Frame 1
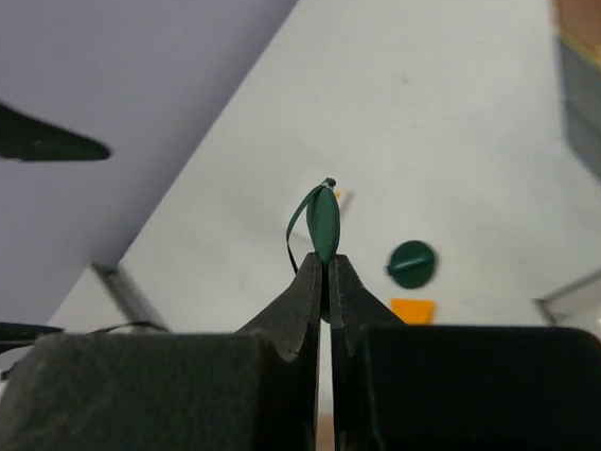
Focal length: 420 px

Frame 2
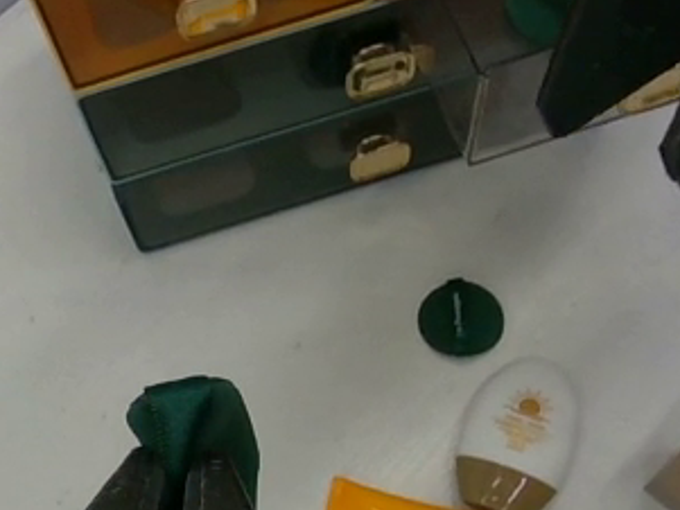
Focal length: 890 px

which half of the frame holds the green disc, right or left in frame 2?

right

